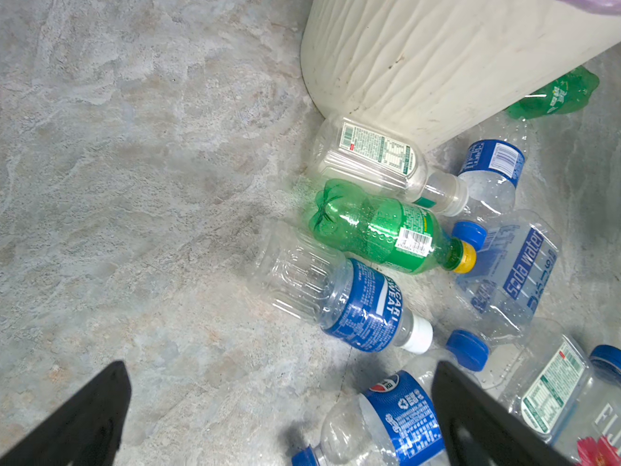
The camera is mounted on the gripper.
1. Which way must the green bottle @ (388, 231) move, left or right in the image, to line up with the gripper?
Left.
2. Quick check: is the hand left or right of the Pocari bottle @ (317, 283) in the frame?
Left.
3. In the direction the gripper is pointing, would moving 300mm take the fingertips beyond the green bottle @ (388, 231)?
Yes.
